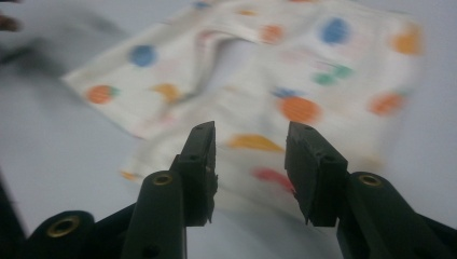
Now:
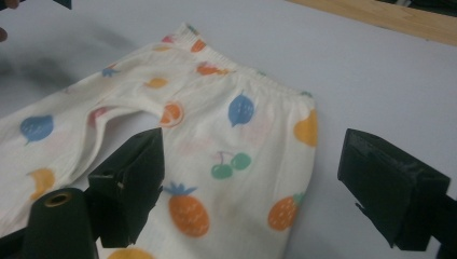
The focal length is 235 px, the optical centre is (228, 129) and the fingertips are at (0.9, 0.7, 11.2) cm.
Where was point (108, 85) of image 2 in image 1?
[202, 17]
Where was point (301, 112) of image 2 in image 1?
[400, 27]
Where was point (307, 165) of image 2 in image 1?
[411, 70]
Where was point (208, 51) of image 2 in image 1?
out of view
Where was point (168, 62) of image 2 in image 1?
out of view
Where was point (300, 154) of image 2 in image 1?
[402, 63]
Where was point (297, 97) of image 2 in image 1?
[393, 15]
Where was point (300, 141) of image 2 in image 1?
[401, 51]
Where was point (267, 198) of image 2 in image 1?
[373, 97]
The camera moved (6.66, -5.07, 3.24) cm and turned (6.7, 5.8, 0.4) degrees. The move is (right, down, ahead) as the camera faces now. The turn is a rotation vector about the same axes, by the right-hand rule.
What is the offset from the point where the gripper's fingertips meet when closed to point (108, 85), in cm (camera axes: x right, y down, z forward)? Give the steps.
In image 1: (202, 17)
Lens distortion: small
With the camera's turn undone = (202, 17) rotated by (-6.7, -5.8, -0.4) degrees = (179, 48)
Parallax in x = 179 − 108 = 71 px
Pixels from centre = 179 − 228 = -49 px
Depth = (focal length × move right − pixels from centre × move ahead) ÷ parallax = (235 × 6.66 − (-49) × 3.24) ÷ 71 = (1565.1 − (-158.76)) ÷ 71 = 1723.86 ÷ 71 = 24.3 cm
Right of the camera = (x − centre x) × depth ÷ focal length = (108 − 228) × 24.3 ÷ 235 = -12.4 cm
Down from the camera = (y − centre y) × depth ÷ focal length = (85 − 129) × 24.3 ÷ 235 = -4.5 cm
Offset = (right, down, depth) − fingertips = (-12.4, -4.5, 24.3) − (0.9, 0.7, 11.2) = (-13.3, -5.2, 13.1) cm
Between the fingers? no
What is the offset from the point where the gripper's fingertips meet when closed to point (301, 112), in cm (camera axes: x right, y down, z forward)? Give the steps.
In image 1: (400, 27)
Lens distortion: small
With the camera's turn undone = (400, 27) rotated by (-6.7, -5.8, -0.4) degrees = (359, 62)
Parallax in x = 359 − 301 = 58 px
Pixels from centre = 359 − 228 = 131 px
Depth = (focal length × move right − pixels from centre × move ahead) ÷ parallax = (235 × 6.66 − 131 × 3.24) ÷ 58 = (1565.1 − 424.44) ÷ 58 = 1140.66 ÷ 58 = 19.7 cm
Right of the camera = (x − centre x) × depth ÷ focal length = (301 − 228) × 19.7 ÷ 235 = 6.1 cm
Down from the camera = (y − centre y) × depth ÷ focal length = (112 − 129) × 19.7 ÷ 235 = -1.4 cm
Offset = (right, down, depth) − fingertips = (6.1, -1.4, 19.7) − (0.9, 0.7, 11.2) = (5.2, -2.1, 8.5) cm
Between the fingers? no
